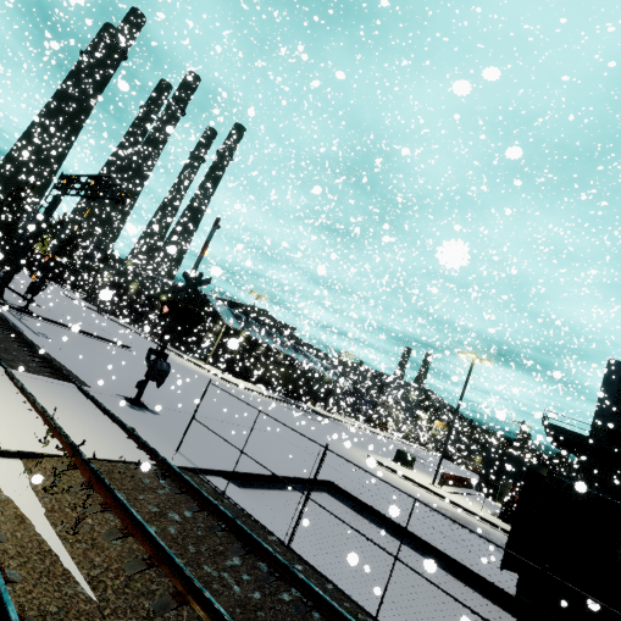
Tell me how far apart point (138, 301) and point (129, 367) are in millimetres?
39942

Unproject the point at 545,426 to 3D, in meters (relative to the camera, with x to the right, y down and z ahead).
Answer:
(18.37, 8.95, 31.69)

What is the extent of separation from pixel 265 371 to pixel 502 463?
28.6 m

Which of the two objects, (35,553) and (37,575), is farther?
(35,553)

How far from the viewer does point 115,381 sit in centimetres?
1715

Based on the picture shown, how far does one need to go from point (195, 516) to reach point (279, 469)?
661cm

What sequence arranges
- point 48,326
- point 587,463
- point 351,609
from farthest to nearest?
point 587,463
point 48,326
point 351,609

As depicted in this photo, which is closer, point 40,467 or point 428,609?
point 40,467

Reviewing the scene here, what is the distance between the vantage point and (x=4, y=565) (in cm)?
438

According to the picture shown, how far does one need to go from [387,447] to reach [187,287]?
4271 cm

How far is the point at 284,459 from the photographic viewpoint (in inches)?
621

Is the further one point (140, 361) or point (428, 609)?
point (140, 361)

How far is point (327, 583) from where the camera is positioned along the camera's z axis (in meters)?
7.55

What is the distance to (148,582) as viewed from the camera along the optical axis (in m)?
5.20

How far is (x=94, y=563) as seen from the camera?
520 centimetres

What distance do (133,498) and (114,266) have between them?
68.3 metres

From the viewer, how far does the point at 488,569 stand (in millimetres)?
13435

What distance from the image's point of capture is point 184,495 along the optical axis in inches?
325

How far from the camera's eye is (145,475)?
332 inches

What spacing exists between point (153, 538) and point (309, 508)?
7937 mm

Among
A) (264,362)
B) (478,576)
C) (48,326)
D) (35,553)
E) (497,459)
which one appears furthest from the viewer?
(264,362)

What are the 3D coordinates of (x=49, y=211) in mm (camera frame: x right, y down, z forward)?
(-17006, -6473, 24604)

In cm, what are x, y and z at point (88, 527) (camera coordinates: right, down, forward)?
(-323, 313, 581)
